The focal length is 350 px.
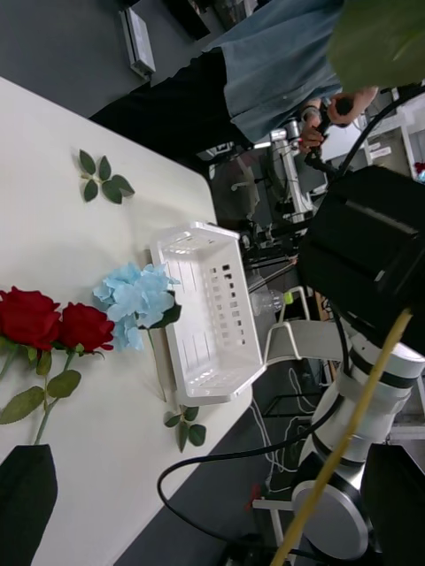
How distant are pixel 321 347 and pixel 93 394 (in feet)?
5.387

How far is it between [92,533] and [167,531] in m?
1.507

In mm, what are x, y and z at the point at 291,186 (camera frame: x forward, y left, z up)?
(2828, -661, 794)

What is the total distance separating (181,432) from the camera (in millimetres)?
713

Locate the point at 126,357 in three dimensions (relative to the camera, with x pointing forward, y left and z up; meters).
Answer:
(0.614, 0.149, -0.132)

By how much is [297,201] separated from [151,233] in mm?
2295

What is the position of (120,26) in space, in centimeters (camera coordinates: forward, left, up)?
(228.0, 59.5, 171.3)

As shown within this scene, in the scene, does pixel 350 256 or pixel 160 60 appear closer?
pixel 350 256

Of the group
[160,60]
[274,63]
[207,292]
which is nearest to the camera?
[207,292]

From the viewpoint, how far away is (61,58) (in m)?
1.723

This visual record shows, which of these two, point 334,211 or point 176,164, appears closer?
point 334,211

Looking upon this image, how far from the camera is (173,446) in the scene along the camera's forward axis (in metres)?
0.685

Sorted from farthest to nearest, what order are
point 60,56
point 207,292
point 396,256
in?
1. point 60,56
2. point 207,292
3. point 396,256

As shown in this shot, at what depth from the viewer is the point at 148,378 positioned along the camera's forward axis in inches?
25.89

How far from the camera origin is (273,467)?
3.003 meters

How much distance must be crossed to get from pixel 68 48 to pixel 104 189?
1.635 metres

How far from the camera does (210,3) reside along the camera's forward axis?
331.4 cm

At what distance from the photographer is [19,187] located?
491 mm

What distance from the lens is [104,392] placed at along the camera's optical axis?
0.551 m

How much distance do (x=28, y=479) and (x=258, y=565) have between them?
8.450 ft

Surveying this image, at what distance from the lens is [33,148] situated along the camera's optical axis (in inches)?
20.69

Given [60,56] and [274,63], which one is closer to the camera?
[274,63]

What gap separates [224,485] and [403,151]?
15.662 feet
